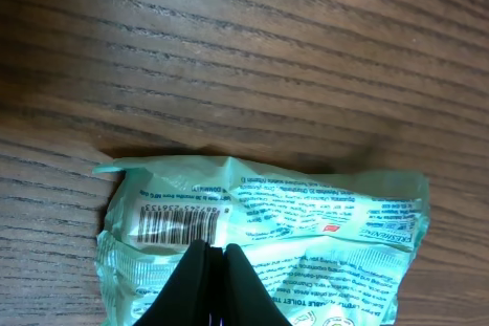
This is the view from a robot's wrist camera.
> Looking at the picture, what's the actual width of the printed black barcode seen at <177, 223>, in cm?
Something like 1.1 cm.
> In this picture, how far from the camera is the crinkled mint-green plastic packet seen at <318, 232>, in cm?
It's about 12.5 cm away.
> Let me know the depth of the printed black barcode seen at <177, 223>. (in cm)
I'd say 10.5 cm.
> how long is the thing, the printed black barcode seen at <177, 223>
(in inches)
Around 0.9 in, longest side.
